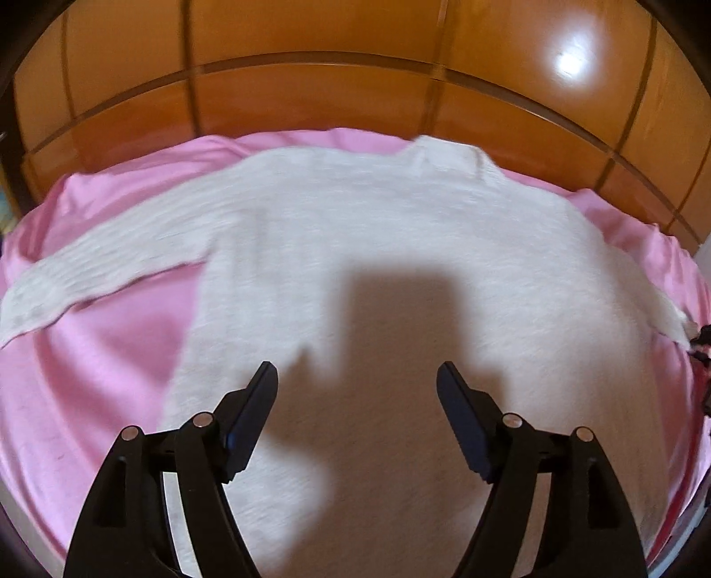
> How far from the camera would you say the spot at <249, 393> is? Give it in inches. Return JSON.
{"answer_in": 3}
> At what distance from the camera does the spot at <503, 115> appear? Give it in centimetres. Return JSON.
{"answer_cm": 31}
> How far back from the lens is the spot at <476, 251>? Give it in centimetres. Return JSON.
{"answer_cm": 21}
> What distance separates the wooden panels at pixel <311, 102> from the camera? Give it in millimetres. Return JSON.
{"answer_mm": 343}
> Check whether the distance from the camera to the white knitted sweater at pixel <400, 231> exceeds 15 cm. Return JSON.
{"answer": true}
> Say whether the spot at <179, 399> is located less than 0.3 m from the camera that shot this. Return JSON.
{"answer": true}
